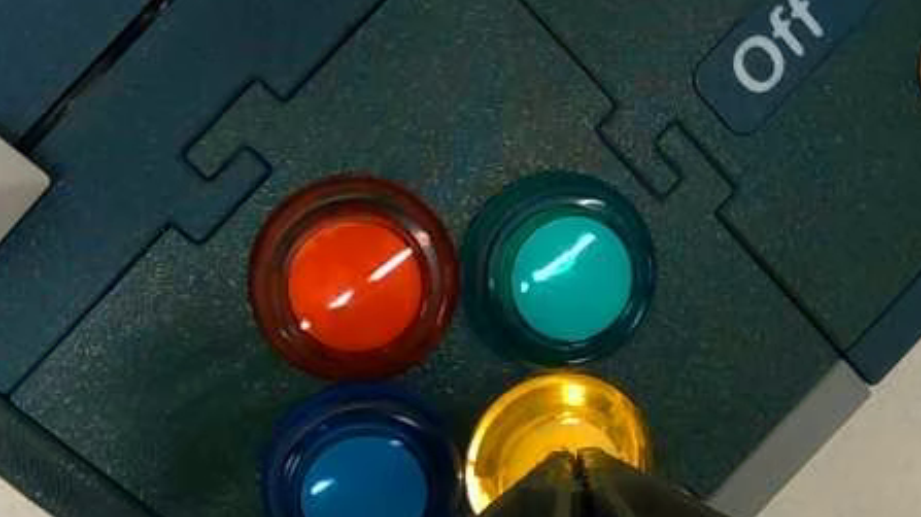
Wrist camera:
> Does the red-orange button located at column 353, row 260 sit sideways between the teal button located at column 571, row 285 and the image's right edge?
no
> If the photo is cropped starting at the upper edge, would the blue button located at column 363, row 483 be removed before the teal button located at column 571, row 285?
no
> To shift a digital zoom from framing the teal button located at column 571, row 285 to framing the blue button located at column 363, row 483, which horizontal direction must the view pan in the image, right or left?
left
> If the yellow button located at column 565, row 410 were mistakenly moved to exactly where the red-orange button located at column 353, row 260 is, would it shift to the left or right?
left
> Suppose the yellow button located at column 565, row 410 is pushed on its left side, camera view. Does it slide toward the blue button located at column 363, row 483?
no
